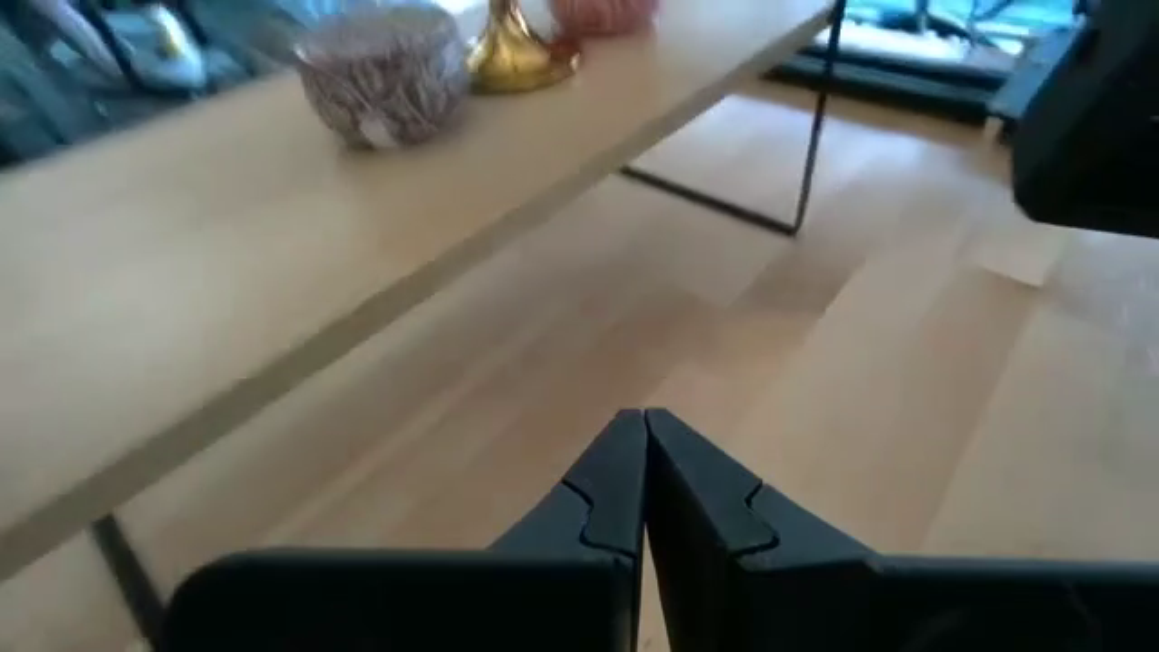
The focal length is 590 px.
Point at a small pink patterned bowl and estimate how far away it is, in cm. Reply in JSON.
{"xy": [381, 57], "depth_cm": 20.2}
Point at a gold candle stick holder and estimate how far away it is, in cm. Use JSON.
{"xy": [517, 62], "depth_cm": 26.4}
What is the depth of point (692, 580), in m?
0.07
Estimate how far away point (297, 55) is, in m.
0.21
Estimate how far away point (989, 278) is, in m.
0.36
